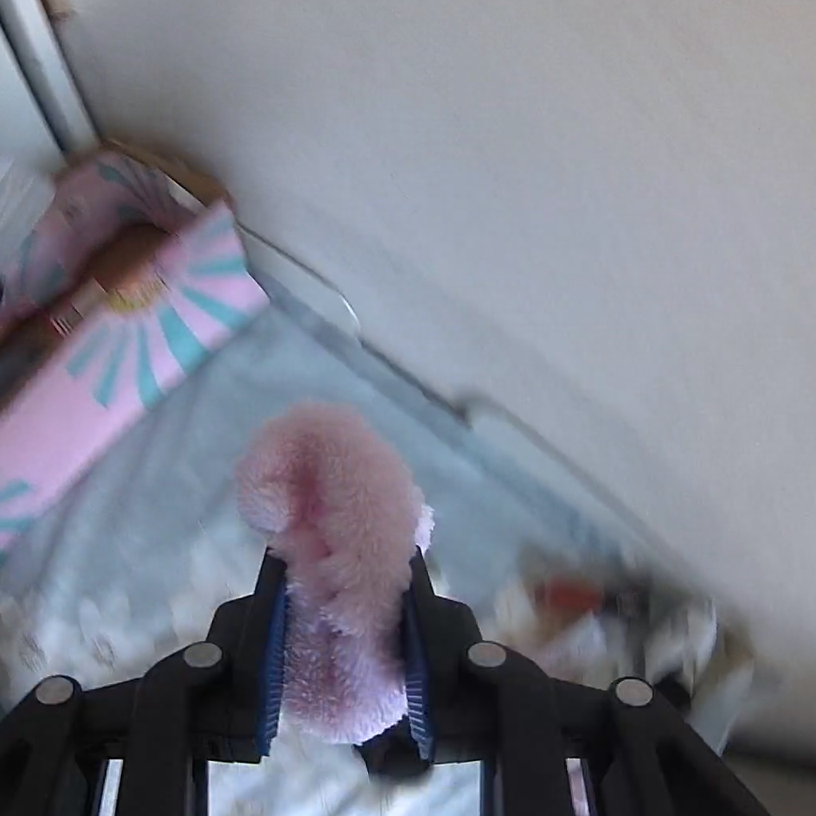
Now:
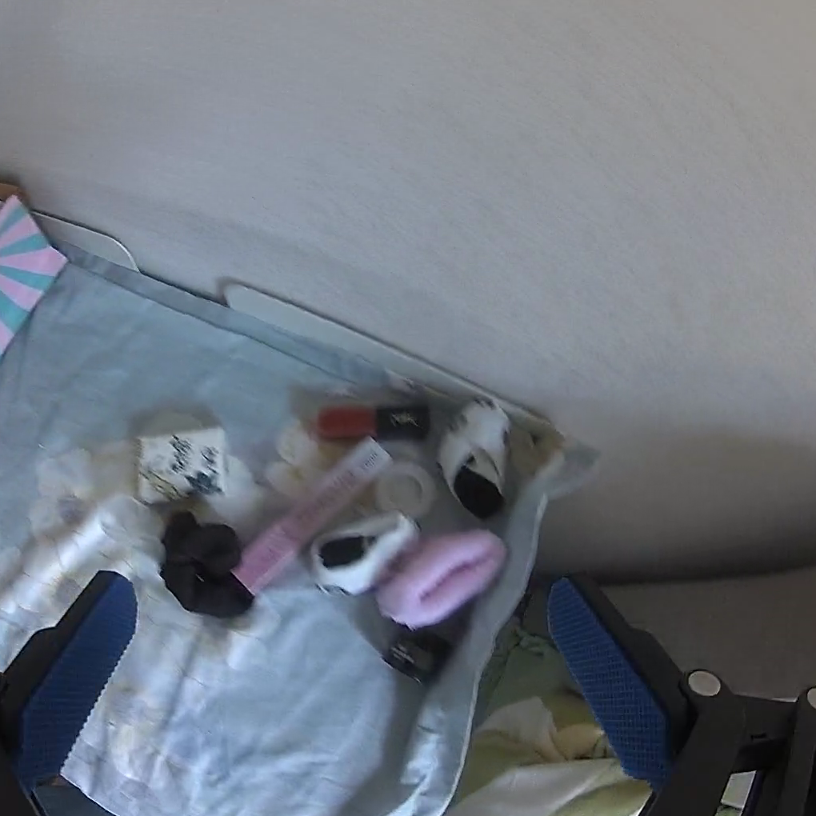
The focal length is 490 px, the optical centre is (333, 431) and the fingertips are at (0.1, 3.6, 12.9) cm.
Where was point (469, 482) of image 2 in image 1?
[669, 687]
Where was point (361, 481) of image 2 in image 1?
[574, 665]
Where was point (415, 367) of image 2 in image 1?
[647, 553]
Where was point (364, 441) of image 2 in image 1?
[584, 618]
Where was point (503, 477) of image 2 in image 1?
[696, 682]
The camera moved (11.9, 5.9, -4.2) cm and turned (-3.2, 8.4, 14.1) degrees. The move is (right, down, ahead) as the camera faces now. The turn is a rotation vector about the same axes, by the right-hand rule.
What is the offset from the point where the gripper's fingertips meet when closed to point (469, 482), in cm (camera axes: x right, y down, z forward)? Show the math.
In image 1: (669, 687)
Lens distortion: too large to triangulate
Depth ~ 28.5 cm
Right of the camera ~ 8.1 cm
Down from the camera ~ 3.1 cm
From the fingertips = (right, down, depth) - fingertips = (8.1, 3.1, 28.5) - (0.1, 3.6, 12.9) = (8.0, -0.5, 15.6) cm
Between the fingers? no
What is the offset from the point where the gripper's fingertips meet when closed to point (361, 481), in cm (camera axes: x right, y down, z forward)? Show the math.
In image 1: (574, 665)
Lens distortion: too large to triangulate
Depth ~ 31.4 cm
Right of the camera = (x - centre x) * depth / focal length = (361 - 333) * 31.4 / 490 = 1.8 cm
Down from the camera = (y - centre y) * depth / focal length = (481 - 431) * 31.4 / 490 = 3.2 cm
From the fingertips = (right, down, depth) - fingertips = (1.8, 3.2, 31.4) - (0.1, 3.6, 12.9) = (1.7, -0.4, 18.5) cm
Between the fingers? no
